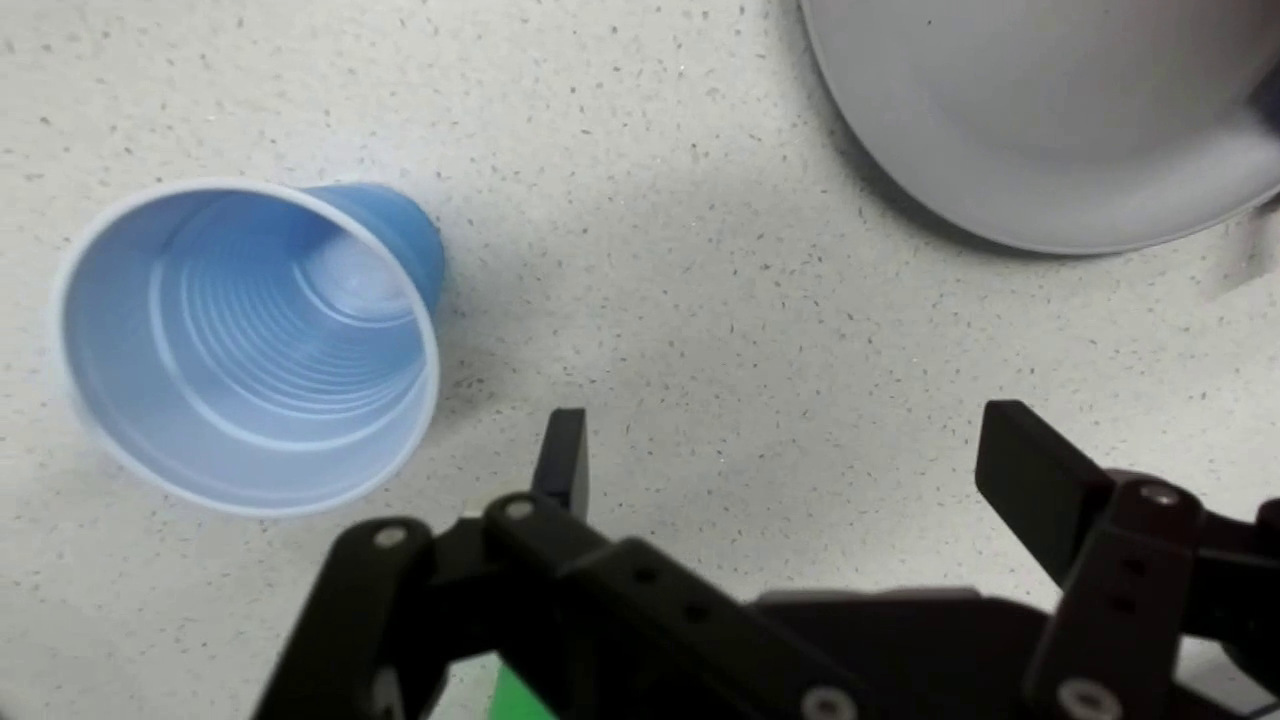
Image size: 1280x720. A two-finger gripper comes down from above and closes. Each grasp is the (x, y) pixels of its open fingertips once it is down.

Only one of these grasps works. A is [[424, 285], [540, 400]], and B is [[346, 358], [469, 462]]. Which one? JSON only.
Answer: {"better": "B", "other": "finger_hits_object"}

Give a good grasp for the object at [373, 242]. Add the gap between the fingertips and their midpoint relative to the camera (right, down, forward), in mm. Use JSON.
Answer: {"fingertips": [[344, 282], [439, 142]], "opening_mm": 49, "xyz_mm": [-71, -38, 203]}

